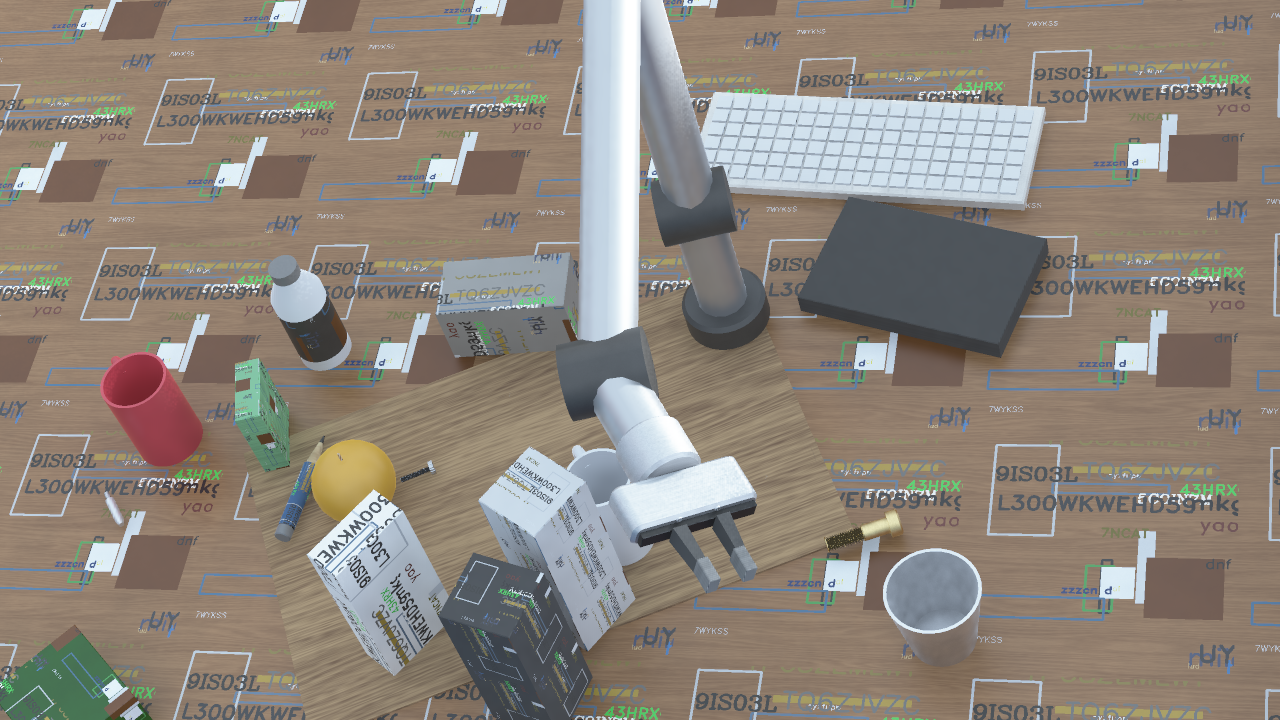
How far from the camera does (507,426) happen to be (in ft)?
8.14

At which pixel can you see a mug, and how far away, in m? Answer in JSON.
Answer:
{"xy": [151, 408], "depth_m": 2.482}

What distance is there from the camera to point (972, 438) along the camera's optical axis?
235.5 cm

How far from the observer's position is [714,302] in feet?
8.02

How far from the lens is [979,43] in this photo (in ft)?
8.71

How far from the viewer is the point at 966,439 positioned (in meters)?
2.36

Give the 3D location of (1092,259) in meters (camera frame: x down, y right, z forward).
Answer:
(-0.099, 0.445, 2.450)

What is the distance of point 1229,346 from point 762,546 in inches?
18.93

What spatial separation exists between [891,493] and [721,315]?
260 millimetres

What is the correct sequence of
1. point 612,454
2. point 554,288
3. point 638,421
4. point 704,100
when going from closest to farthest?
1. point 638,421
2. point 612,454
3. point 554,288
4. point 704,100

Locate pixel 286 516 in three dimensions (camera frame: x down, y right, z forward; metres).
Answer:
(0.154, -0.348, 2.455)

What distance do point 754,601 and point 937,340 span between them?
32.9cm

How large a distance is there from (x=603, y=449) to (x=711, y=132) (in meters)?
0.47

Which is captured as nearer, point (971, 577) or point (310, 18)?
point (971, 577)

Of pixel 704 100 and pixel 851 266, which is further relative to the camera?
pixel 704 100

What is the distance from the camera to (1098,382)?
2361 mm

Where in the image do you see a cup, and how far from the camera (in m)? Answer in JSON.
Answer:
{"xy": [935, 604], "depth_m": 2.243}

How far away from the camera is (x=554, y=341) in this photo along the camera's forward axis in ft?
8.25

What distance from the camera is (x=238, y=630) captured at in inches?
94.85
